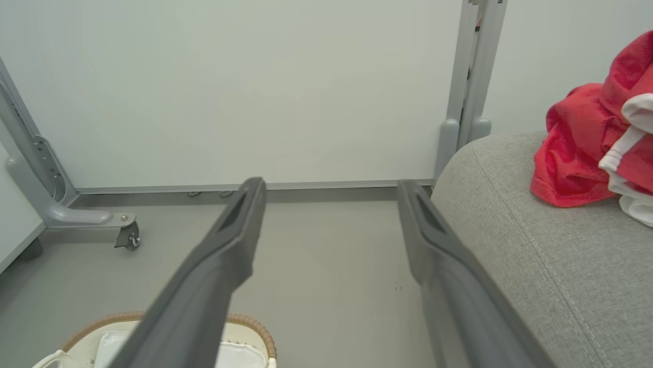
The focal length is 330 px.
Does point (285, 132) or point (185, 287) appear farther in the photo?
point (285, 132)

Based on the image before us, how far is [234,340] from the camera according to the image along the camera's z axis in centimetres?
47.7

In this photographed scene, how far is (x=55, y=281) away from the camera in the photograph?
2.342 feet

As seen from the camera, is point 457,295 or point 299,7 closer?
point 457,295

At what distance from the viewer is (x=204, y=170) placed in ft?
2.662

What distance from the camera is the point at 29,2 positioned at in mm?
587

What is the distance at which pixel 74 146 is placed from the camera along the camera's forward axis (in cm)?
78.0

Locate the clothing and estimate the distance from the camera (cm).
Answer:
(649, 121), 24.7 cm

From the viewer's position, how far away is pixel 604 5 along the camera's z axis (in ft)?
1.888

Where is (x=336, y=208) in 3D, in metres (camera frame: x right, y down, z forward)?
(0.026, 0.063, 0.850)

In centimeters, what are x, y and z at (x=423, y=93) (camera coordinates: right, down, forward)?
(20.5, -19.0, 68.8)

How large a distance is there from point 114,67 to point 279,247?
1.724 ft

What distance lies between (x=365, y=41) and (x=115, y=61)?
520 millimetres

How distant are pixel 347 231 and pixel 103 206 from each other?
0.691 m

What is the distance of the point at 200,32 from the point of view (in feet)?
2.045

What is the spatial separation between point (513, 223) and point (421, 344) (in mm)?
325

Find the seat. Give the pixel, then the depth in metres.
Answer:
(596,297), 0.250 metres

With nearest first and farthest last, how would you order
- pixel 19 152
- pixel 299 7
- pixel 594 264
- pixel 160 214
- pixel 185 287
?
pixel 185 287, pixel 594 264, pixel 299 7, pixel 19 152, pixel 160 214

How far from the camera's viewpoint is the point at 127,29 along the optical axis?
0.619 metres
